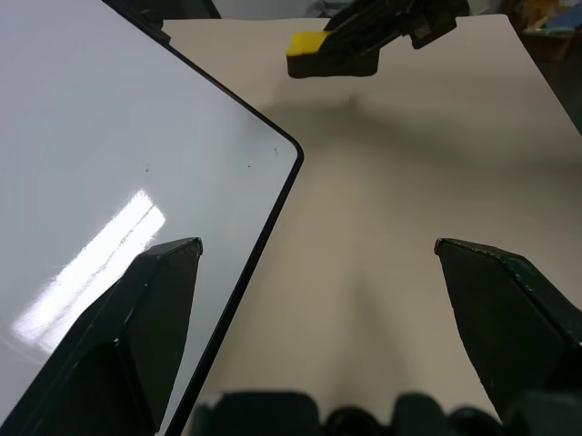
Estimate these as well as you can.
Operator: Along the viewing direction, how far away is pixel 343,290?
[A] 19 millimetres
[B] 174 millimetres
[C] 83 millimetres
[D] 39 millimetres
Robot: [B]
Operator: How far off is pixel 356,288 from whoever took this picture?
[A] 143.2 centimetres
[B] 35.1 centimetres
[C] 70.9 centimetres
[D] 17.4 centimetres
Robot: [D]
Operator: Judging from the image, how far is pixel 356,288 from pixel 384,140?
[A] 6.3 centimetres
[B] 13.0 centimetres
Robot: [B]
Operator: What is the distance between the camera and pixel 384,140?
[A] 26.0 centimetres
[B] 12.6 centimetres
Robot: [A]
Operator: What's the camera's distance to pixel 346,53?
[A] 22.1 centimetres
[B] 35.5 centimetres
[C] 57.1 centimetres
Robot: [A]
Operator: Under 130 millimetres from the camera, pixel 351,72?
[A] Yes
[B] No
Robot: [B]
